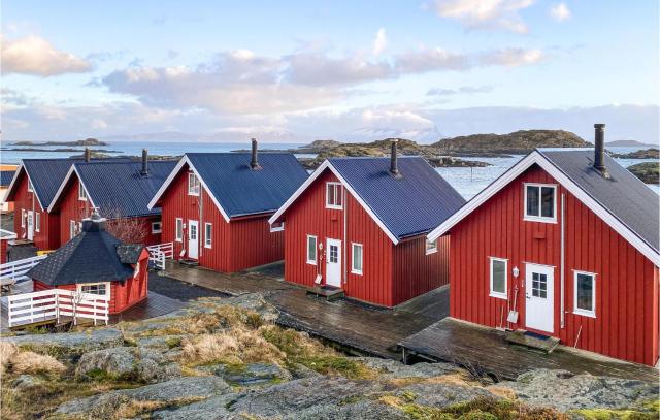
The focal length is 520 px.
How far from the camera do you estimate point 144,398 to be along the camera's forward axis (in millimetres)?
8570

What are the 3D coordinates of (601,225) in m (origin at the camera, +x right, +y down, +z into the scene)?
(7.16, 0.41, 13.65)

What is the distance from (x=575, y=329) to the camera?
46.6 feet

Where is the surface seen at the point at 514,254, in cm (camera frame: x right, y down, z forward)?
(546, 132, 1538)

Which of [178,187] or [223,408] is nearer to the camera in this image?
[223,408]

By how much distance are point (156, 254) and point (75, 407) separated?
61.3ft

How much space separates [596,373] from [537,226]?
4191mm

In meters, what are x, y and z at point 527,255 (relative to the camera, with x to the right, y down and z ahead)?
(5.76, 1.32, 15.12)

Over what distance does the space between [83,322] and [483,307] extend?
42.6 ft

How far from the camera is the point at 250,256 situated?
991 inches

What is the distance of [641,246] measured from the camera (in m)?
12.5

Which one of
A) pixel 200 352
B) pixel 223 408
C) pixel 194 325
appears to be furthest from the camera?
pixel 194 325

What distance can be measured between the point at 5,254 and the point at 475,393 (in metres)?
23.1

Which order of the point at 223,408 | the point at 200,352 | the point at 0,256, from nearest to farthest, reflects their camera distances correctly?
the point at 223,408 → the point at 200,352 → the point at 0,256

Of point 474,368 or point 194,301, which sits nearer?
point 474,368

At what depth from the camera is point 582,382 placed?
11.1 metres

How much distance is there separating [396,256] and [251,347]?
7168 millimetres

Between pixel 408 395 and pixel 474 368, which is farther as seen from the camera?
pixel 474 368

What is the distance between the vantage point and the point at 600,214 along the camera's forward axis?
13.3 metres

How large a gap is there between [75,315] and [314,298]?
27.3 feet

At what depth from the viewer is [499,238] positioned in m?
15.6

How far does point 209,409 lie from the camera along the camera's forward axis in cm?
789

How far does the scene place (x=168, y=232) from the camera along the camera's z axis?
90.4 feet
